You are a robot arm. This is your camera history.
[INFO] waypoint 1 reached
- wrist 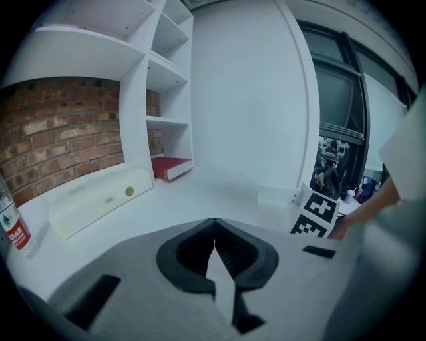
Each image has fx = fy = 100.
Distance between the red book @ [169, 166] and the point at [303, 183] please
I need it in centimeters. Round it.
About 62 cm.
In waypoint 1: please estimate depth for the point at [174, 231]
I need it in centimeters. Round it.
About 7 cm.
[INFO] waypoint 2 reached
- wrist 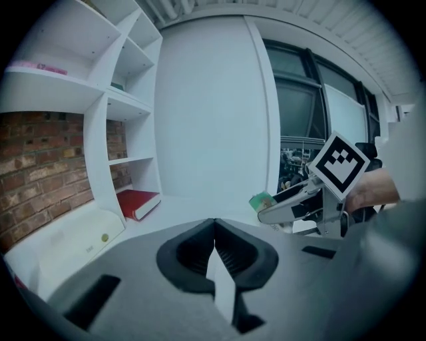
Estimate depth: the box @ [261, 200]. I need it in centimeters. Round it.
About 18 cm.
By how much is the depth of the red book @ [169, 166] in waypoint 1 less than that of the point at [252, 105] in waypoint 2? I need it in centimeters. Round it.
30 cm.
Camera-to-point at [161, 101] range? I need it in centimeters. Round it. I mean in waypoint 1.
About 54 cm.
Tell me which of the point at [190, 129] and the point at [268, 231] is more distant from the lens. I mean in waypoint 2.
The point at [190, 129].
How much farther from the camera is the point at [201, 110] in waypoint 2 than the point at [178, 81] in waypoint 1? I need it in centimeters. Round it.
30 cm.
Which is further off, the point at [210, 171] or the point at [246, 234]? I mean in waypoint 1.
The point at [210, 171].
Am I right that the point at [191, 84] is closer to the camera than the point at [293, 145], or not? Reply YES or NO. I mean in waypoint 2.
YES.
